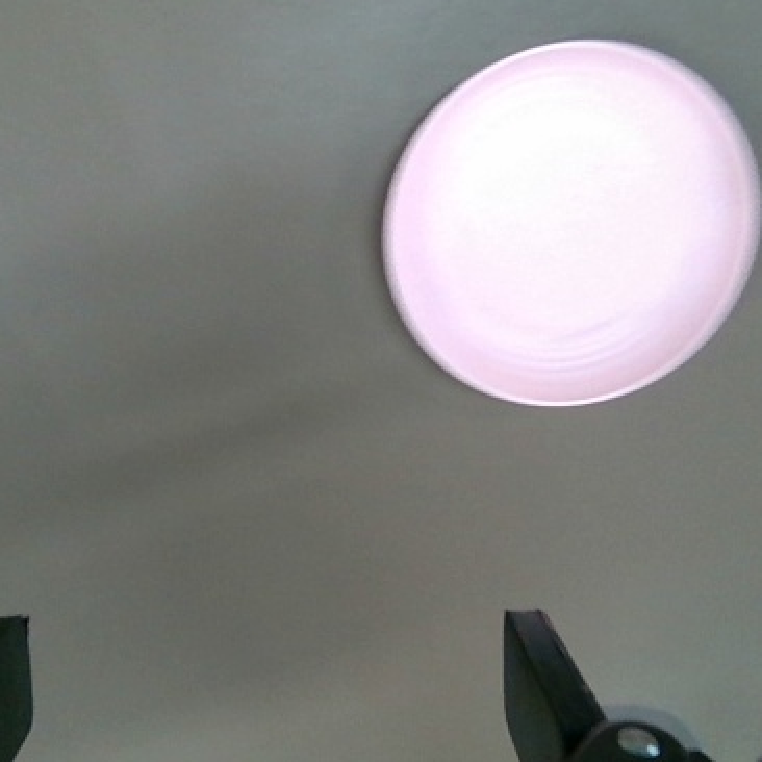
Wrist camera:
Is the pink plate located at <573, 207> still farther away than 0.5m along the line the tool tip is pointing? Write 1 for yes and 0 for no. 0
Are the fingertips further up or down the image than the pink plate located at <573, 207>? The fingertips are further down in the image.
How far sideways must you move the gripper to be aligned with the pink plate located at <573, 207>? Best guess: 0.153m to the right.
